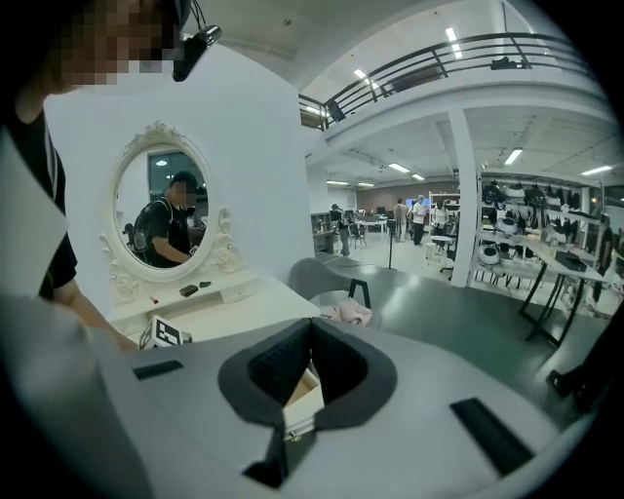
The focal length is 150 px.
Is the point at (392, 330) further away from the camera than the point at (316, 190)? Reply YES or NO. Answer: NO.
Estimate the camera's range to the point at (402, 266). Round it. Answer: 116 in.
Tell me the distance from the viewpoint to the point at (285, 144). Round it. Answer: 31 in.
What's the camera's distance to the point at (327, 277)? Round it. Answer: 40 in.
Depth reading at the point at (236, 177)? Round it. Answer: 25 in.
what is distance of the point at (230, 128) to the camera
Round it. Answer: 22 in.
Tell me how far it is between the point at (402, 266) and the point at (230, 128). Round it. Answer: 138 in.
